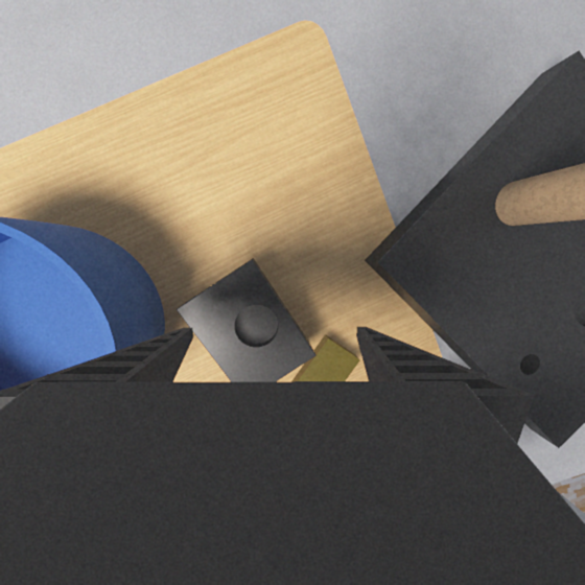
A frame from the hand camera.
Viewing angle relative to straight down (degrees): 11
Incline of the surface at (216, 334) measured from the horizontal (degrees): 0
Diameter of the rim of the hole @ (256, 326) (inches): 0.9
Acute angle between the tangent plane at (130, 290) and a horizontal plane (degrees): 89
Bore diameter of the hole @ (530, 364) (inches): 0.5
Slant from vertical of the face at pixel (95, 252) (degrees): 1
